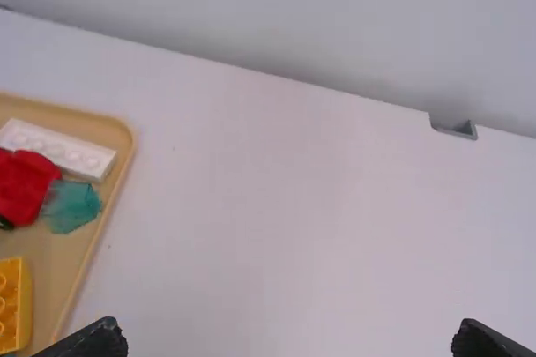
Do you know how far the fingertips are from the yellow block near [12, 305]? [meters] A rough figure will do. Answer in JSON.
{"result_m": 0.23}

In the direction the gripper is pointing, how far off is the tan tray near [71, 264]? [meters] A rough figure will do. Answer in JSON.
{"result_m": 0.15}

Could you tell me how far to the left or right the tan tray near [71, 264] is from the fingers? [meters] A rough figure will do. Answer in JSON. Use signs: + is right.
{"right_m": -0.17}

